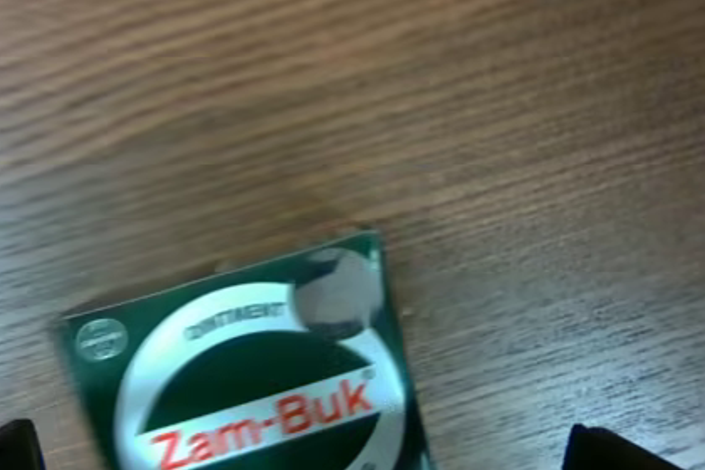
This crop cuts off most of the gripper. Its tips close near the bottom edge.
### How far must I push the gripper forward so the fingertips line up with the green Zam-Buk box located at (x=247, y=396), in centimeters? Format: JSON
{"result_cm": 1.4}

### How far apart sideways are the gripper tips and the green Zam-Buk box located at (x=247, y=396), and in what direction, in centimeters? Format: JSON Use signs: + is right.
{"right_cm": -1.4}

